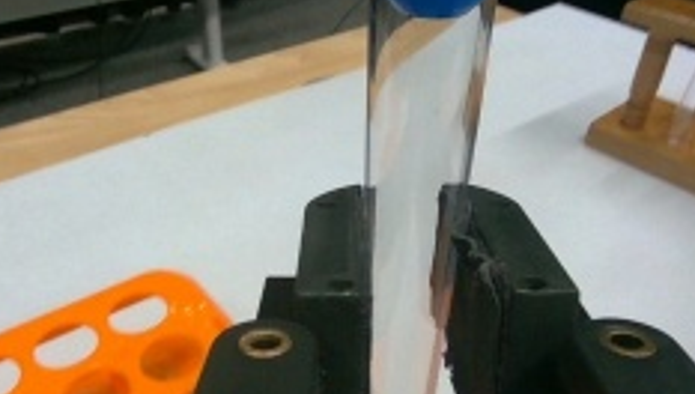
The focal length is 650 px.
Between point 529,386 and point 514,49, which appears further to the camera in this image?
point 514,49

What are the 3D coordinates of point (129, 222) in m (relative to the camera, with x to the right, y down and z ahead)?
(-0.105, 0.012, 0.311)

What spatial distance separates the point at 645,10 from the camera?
0.333m

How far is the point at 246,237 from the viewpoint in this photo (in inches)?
12.00

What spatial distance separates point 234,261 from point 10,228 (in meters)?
0.110

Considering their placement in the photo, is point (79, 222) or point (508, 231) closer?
point (508, 231)

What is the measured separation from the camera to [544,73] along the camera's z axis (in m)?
0.469

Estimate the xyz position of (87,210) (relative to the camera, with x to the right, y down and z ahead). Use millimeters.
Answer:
(-128, 7, 317)

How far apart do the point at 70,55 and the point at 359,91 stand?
5.625 feet

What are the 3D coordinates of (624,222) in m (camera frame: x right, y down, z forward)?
(0.140, 0.013, 0.327)

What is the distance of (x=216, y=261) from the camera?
29.1cm

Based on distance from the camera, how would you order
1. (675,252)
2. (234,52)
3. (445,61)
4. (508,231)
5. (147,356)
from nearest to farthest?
(445,61) → (508,231) → (147,356) → (675,252) → (234,52)

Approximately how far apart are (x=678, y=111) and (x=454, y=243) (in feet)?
1.110

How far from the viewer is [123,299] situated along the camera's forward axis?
20.3cm

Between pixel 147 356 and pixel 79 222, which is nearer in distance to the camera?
pixel 147 356

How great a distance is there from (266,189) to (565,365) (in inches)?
10.78

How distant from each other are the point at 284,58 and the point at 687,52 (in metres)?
0.316

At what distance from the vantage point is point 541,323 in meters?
0.074

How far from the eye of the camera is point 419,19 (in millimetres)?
61

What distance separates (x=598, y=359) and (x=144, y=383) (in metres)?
0.141

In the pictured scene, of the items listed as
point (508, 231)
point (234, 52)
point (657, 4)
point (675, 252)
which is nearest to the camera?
point (508, 231)

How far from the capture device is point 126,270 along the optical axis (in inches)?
11.15

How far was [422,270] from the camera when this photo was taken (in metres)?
0.079
